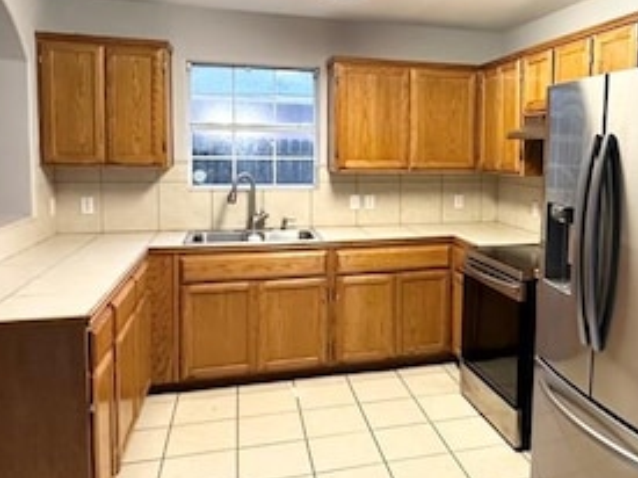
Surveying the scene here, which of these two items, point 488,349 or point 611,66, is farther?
point 488,349

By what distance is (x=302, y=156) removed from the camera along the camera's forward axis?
15.0ft

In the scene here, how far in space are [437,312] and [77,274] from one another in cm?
215

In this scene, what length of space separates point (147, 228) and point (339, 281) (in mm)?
1363

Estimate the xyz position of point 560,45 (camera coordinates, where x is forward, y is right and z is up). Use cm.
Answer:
(317, 134, 107)

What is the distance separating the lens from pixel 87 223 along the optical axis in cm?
438

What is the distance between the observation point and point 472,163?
14.3 feet

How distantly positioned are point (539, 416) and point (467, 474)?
0.59 meters

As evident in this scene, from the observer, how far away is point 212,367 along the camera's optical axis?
397 centimetres

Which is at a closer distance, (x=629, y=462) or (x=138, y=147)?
(x=629, y=462)

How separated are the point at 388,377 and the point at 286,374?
0.65m

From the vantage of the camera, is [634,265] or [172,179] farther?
[172,179]

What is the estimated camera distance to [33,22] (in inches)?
153

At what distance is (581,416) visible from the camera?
2.07 meters

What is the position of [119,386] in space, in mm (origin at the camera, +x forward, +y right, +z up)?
(2956, -804, -616)

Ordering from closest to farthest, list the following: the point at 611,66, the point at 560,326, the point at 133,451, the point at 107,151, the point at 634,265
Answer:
the point at 634,265, the point at 560,326, the point at 611,66, the point at 133,451, the point at 107,151

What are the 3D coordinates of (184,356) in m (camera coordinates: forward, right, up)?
(3.93, -0.72, -0.67)

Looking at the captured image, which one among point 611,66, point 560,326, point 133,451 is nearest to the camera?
point 560,326

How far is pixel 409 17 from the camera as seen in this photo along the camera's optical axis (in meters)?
4.18

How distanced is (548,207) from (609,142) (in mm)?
522

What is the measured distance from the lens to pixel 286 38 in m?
4.35

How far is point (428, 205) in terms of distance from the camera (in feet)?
15.4

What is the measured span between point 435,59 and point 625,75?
9.39ft
